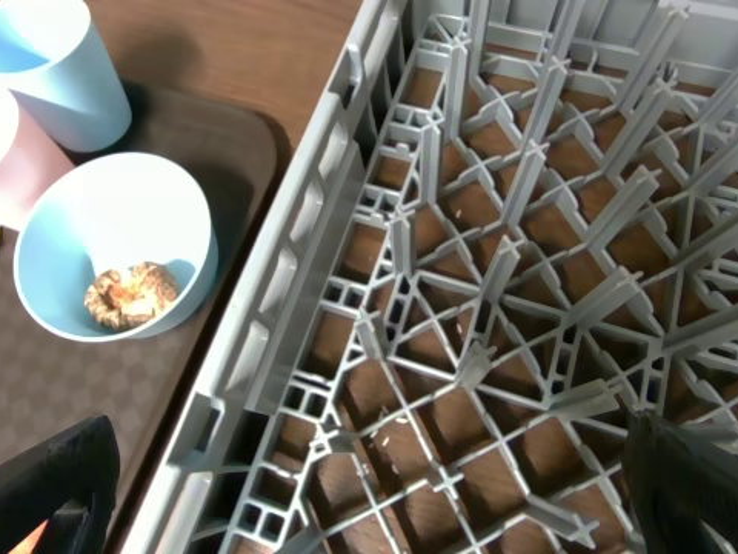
[request] Measure the straight-line distance from the spot at pixel (475, 382) to the spot at pixel (363, 433). Use inches. Roughly is fine. Spell it out.
[reply] Three inches.
[request] Estimate how far from the lens the spot at pixel (348, 145) is. Use inches. Roughly is fine. Spell it out.
[reply] Eleven inches.
[request] depth of the spot at pixel (492, 240)
Use inches. Roughly is fine. Spell it out.
[reply] Twelve inches.
